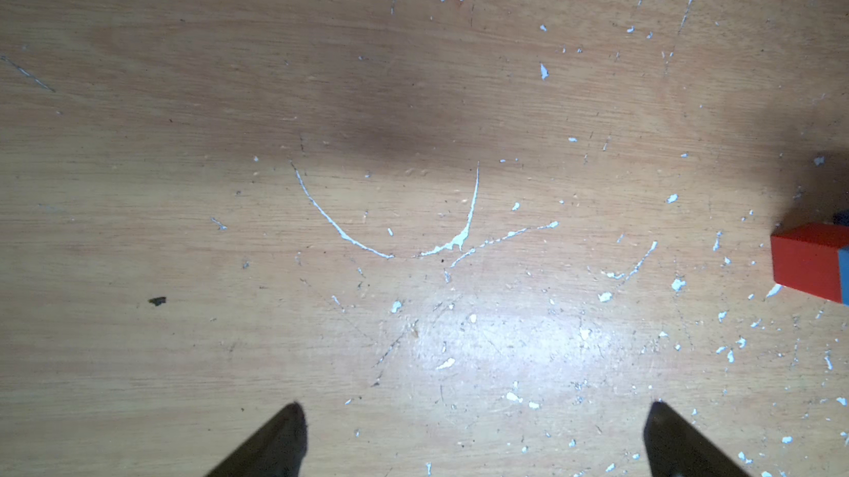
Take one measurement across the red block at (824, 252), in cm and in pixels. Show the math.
True span ≈ 4.6 cm
Edges: (818, 296), (828, 224)
Apparent span = √((828 − 818)² + (296 − 224)²) = 73 px
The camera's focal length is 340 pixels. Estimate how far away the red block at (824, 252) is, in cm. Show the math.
Distance from the camera = focal length × true span ÷ apparent span = 340 × 4.6 ÷ 73 = 21.4 cm
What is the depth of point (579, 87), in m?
0.196
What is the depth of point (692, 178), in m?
0.215
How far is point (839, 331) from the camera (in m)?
0.251
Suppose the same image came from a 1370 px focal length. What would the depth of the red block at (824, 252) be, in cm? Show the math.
Distance from the camera = focal length × true span ÷ apparent span = 1370 × 4.6 ÷ 73 = 86.3 cm
